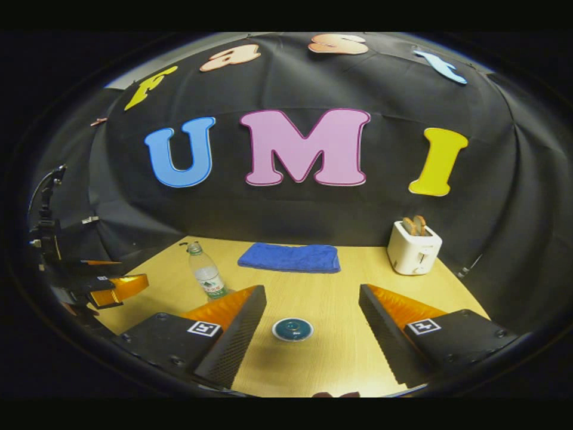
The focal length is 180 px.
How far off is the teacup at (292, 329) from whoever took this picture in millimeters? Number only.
331
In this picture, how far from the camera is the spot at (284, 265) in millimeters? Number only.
619
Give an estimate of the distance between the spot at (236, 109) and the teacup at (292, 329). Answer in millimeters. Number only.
709
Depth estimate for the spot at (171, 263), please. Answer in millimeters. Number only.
650
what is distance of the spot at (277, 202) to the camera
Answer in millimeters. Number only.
632
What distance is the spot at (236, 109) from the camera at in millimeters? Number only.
451
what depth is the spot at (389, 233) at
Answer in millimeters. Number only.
630
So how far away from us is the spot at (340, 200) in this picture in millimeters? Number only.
588
